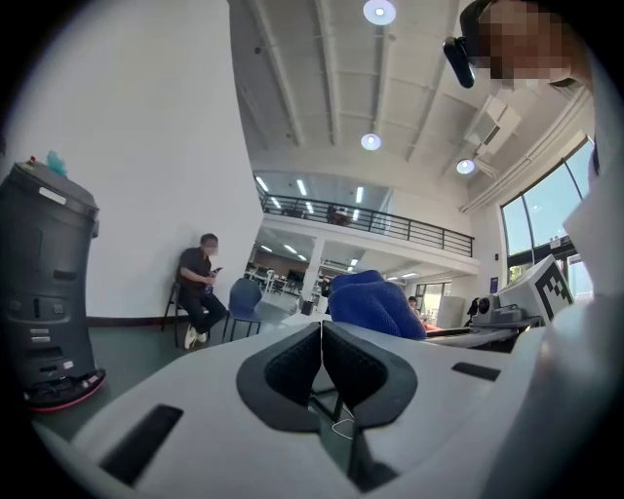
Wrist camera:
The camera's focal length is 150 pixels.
The surface at (354, 142) is how far from the camera (cm)?
approx. 487 cm
The surface at (222, 250) is how far from the camera (cm)?
approx. 197 cm
The surface at (264, 319) is how far from the camera (cm)?
approx. 301 cm
The surface at (388, 240) is how far from the camera (cm)?
approx. 400 cm
The surface at (214, 331) is how far from the camera (cm)?
approx. 164 cm
